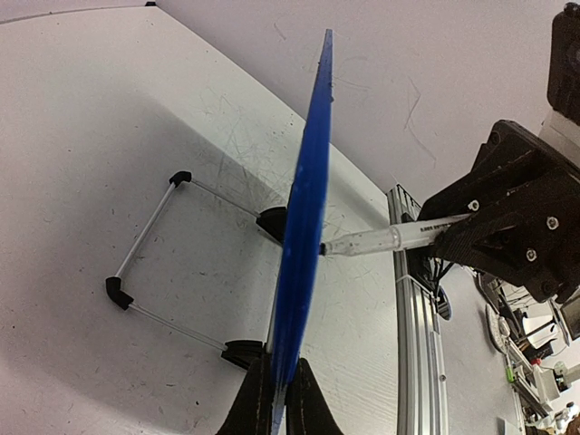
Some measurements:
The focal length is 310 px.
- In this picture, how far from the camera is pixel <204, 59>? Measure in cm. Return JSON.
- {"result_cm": 52.4}
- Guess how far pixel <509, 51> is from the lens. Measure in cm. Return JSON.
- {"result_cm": 47.8}
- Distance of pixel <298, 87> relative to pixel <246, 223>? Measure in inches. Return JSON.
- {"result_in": 16.7}
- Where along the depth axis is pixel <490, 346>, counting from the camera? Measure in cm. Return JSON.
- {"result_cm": 60.5}
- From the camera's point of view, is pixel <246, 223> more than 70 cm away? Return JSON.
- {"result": false}
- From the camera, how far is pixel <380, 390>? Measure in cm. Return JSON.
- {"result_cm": 30.4}
